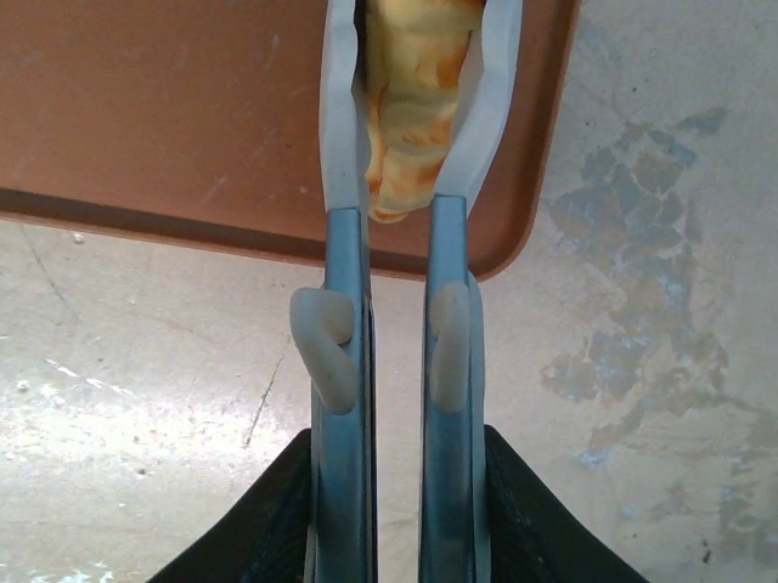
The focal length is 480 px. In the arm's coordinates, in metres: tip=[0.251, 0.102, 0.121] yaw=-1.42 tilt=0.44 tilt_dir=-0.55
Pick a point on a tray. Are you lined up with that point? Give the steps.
Tray: pixel (161, 120)
Spot straight below the gripper: (396, 450)
Offset right in the image ≈ -0.055 m
Offset up in the image ≈ 0.083 m
Image right, in the arm's axes = (cos(yaw), sin(yaw)) = (cos(-1.42), sin(-1.42)) = (0.150, -0.989)
Image up, in the arm's axes = (-sin(yaw), cos(yaw)) = (0.989, 0.150)
Move = offset right * image right + offset up * image up = -0.055 * (0.150, -0.989) + 0.083 * (0.989, 0.150) = (0.074, 0.067) m
Goal = tip + move = (0.251, 0.102) + (0.074, 0.067) = (0.325, 0.169) m
Distance to move = sqrt(0.074^2 + 0.067^2) = 0.100 m
Lined up (within 0.02 m)? 0.100 >= 0.02, so no
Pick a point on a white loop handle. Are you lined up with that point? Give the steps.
White loop handle: pixel (320, 312)
Spot straight below the gripper: (396, 450)
Offset right in the image ≈ -0.015 m
Offset up in the image ≈ 0.032 m
Image right, in the arm's axes = (cos(yaw), sin(yaw)) = (cos(-1.42), sin(-1.42)) = (0.150, -0.989)
Image up, in the arm's axes = (-sin(yaw), cos(yaw)) = (0.989, 0.150)
Move = offset right * image right + offset up * image up = -0.015 * (0.150, -0.989) + 0.032 * (0.989, 0.150) = (0.029, 0.020) m
Goal = tip + move = (0.251, 0.102) + (0.029, 0.020) = (0.280, 0.122) m
Distance to move = sqrt(0.029^2 + 0.020^2) = 0.035 m
Lined up (within 0.02 m)? 0.035 >= 0.02, so no
